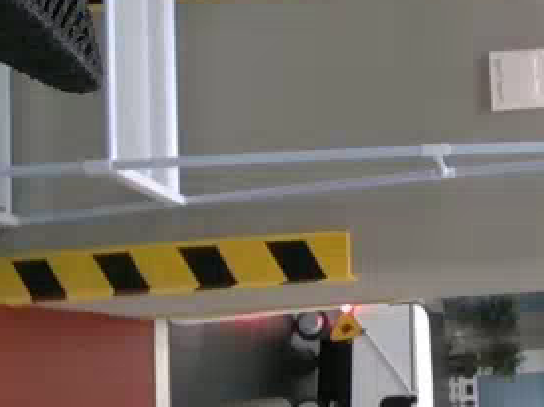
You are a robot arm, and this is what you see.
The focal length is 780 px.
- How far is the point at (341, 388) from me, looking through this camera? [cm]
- About 398.7 cm.
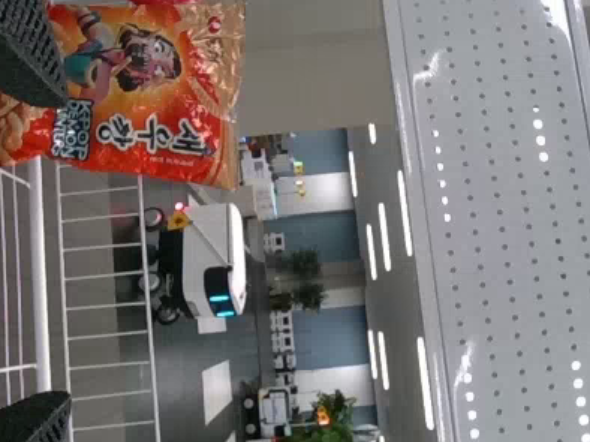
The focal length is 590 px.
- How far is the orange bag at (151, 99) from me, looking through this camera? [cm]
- About 49.2 cm.
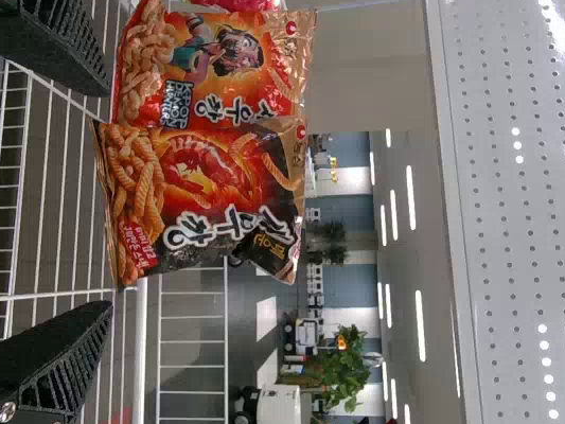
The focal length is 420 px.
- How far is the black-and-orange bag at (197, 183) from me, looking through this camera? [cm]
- About 37.9 cm.
